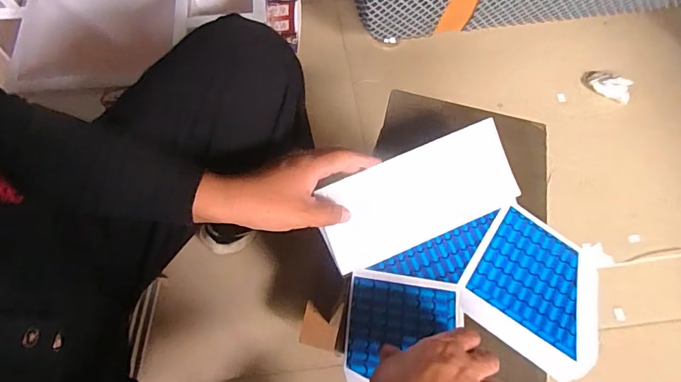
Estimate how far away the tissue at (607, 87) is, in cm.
95.8
